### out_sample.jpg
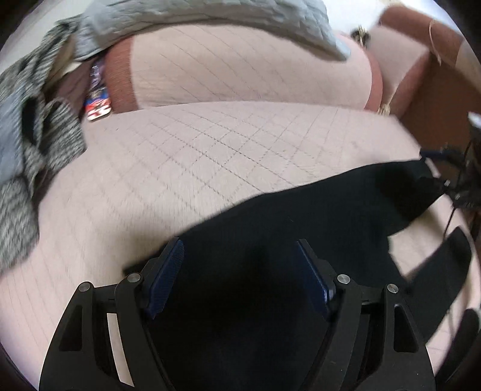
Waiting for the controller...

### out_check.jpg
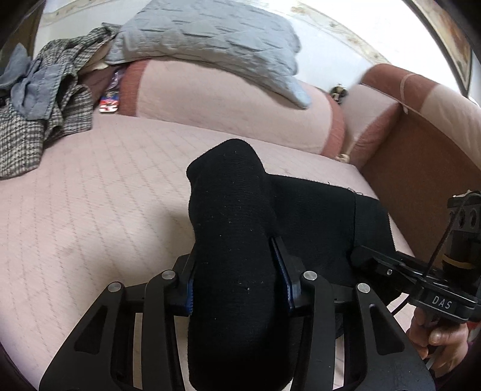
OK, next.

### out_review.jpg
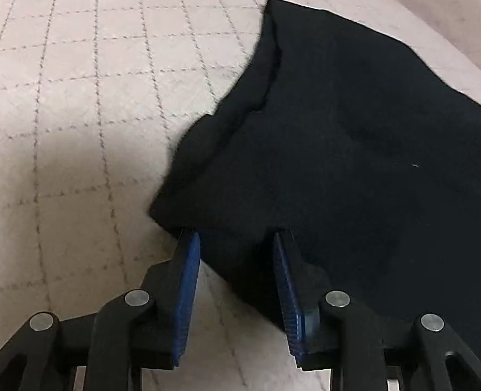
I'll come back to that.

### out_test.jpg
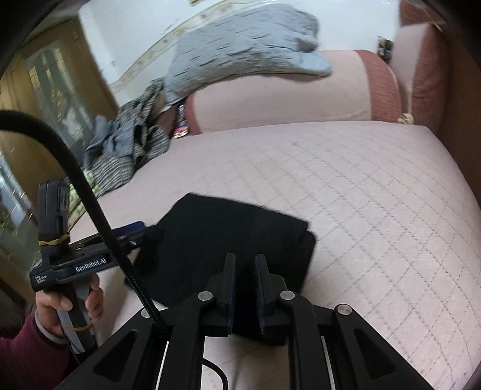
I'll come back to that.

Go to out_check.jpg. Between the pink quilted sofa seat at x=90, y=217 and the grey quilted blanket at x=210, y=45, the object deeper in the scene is the grey quilted blanket.
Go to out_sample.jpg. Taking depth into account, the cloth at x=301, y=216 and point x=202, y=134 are 7 in apart.
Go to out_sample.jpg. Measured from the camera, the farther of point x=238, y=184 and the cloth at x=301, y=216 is point x=238, y=184.
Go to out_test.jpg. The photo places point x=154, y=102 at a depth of 24 in.
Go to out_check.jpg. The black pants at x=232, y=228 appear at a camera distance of 3 in.
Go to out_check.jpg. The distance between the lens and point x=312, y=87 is 23 in.
